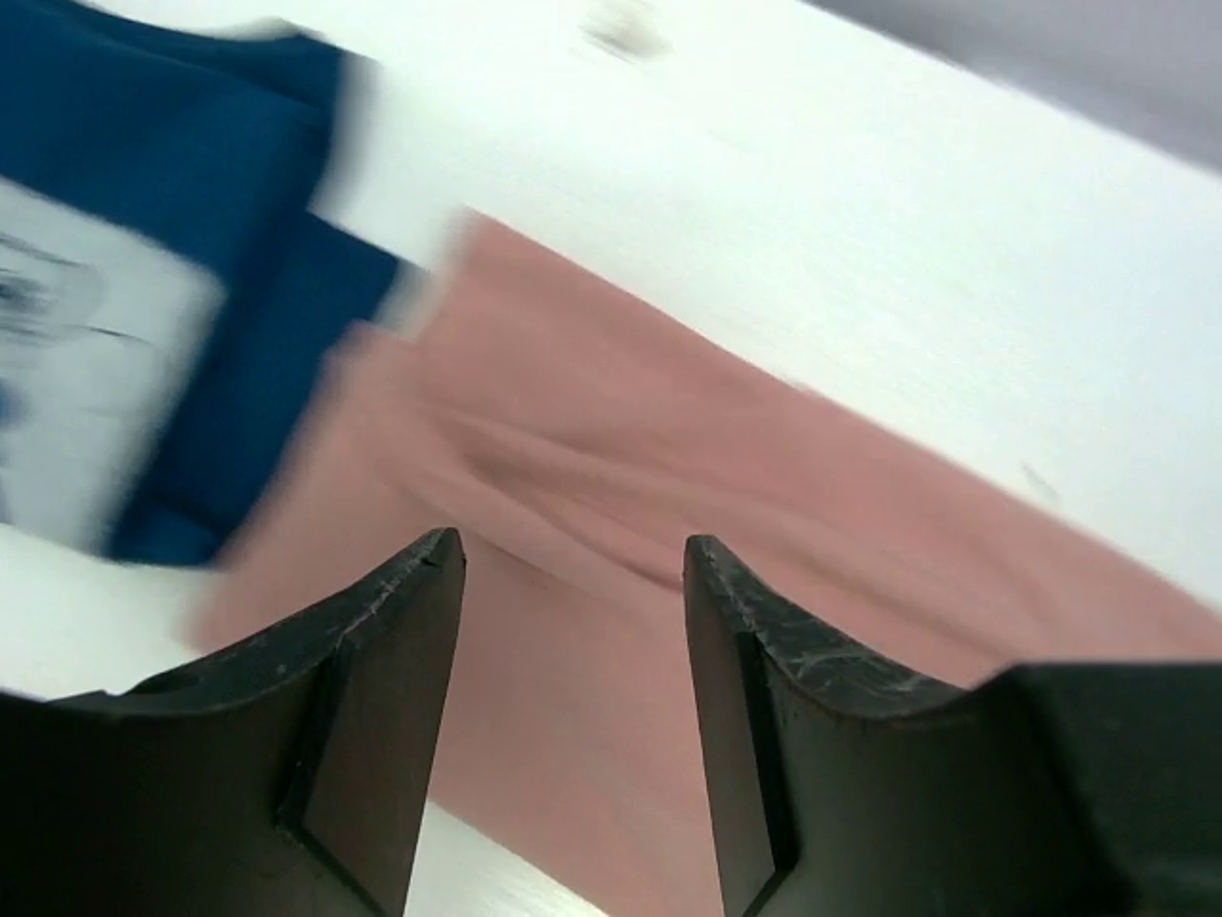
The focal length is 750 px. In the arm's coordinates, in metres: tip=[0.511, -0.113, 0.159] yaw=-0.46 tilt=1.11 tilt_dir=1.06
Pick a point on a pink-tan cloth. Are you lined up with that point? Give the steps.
Pink-tan cloth: at (558, 421)
Where the gripper would land if it went straight down: (555, 589)
Gap right in the image: about 0.000 m
Gap up in the image: about 0.066 m
Image right, in the arm's axes = (cos(yaw), sin(yaw)) = (cos(-0.46), sin(-0.46)) = (0.896, -0.444)
Image up, in the arm's axes = (-sin(yaw), cos(yaw)) = (0.444, 0.896)
Move = gap right * image right + gap up * image up = 0.000 * (0.896, -0.444) + 0.066 * (0.444, 0.896) = (0.029, 0.059) m
New position = tip + move = (0.511, -0.113) + (0.029, 0.059) = (0.540, -0.054) m
Distance to move = sqrt(0.029^2 + 0.059^2) = 0.066 m
Lined up (within 0.02 m)? 0.066 >= 0.02, so no
